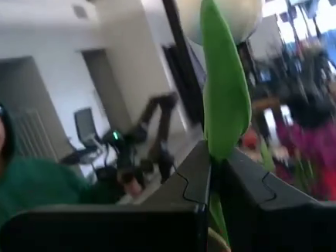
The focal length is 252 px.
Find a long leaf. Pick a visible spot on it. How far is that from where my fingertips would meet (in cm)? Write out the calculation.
Where the fingertips would meet: pixel (219, 155), depth ≈ 10.9 cm
Long leaf: pixel (224, 83), depth ≈ 8.7 cm
Ahead = object depth − fingertip depth = 8.7 − 10.9 = -2.2 cm
Right of the fingertips ≈ 0.0 cm
Down from the fingertips ≈ -2.9 cm
Total distance = √(ahead² + right² + down²) = √((-2.2)² + 0.0² + (-2.9)²) = 3.6 cm
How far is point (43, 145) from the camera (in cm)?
384.7
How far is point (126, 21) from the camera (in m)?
4.62
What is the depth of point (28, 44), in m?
3.75
